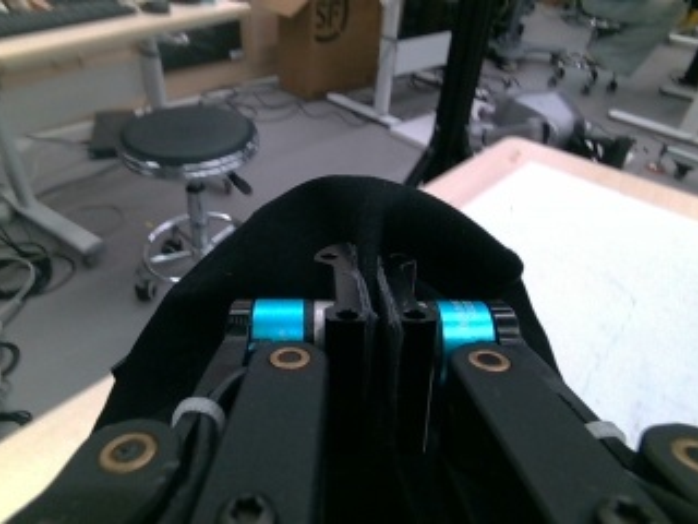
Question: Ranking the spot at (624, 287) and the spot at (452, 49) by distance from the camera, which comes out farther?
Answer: the spot at (452, 49)

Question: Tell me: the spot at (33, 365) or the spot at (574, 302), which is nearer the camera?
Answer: the spot at (574, 302)

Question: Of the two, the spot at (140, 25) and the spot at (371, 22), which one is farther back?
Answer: the spot at (371, 22)

